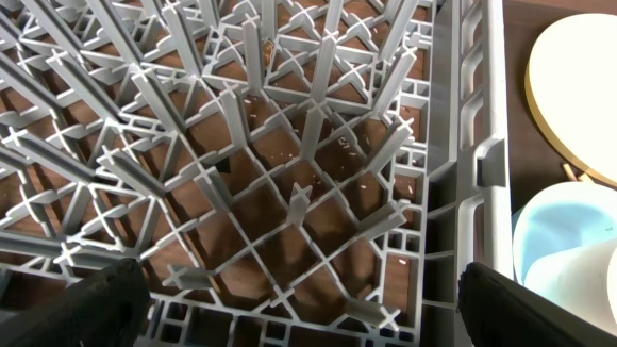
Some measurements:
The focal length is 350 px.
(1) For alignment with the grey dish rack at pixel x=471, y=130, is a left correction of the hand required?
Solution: no
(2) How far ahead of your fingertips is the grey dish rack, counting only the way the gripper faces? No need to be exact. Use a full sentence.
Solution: The forward offset of the grey dish rack from the gripper's fingertips along the approach axis is 15cm.
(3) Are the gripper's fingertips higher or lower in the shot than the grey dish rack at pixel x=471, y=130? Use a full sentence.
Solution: The gripper's fingertips are lower in the shot.
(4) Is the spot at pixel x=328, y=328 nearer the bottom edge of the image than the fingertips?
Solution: Yes.
